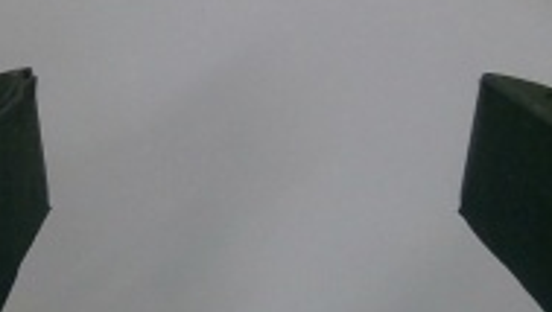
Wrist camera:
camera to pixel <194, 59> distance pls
approx. 186 millimetres
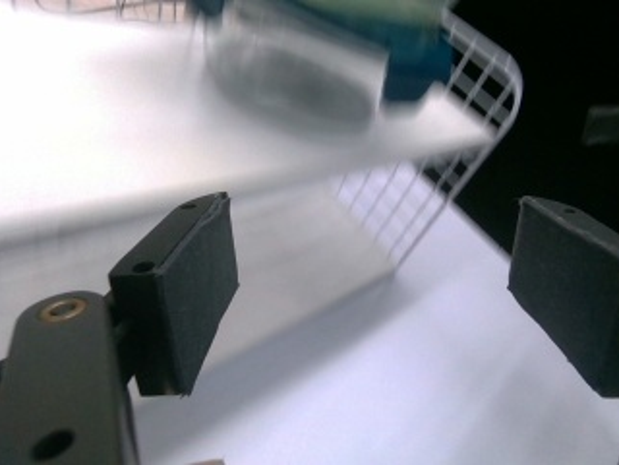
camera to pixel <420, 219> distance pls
approx. 561 millimetres
